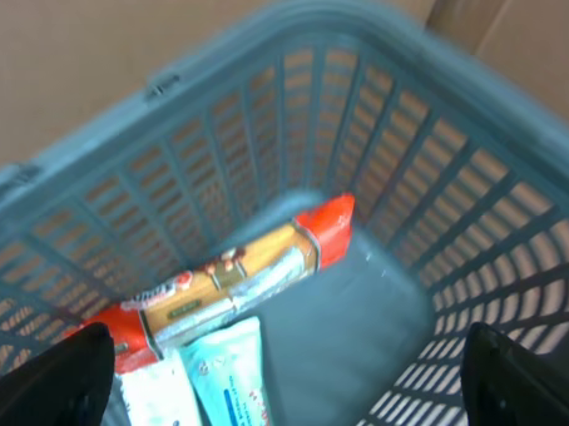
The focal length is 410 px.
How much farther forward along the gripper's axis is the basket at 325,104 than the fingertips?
30.1 centimeters forward.
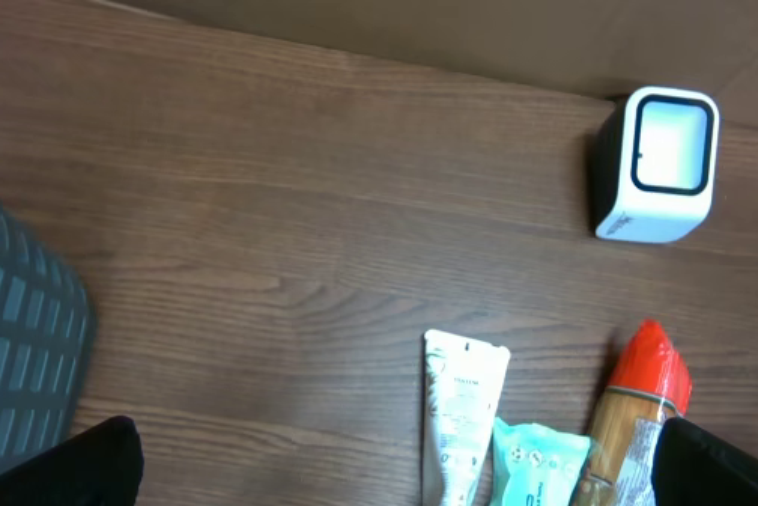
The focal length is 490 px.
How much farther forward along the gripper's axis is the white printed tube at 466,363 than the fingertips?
26.7 centimeters forward.
